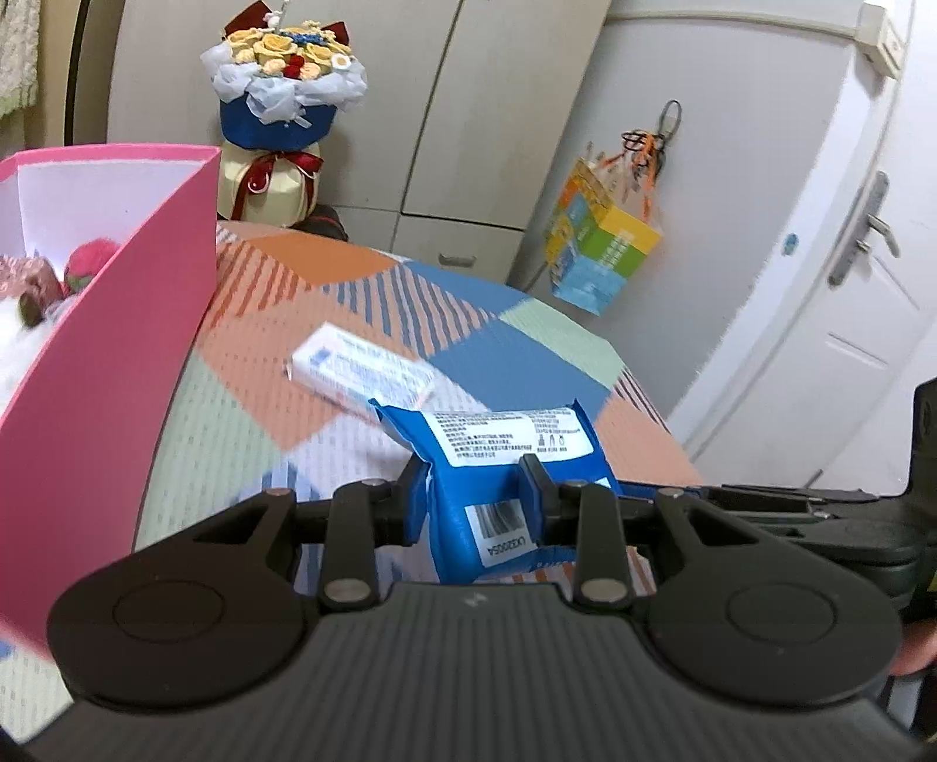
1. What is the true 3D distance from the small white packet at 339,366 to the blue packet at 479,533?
13.9 centimeters.
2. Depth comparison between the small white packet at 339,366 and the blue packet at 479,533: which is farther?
The small white packet.
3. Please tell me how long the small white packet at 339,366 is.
8.1 centimeters.
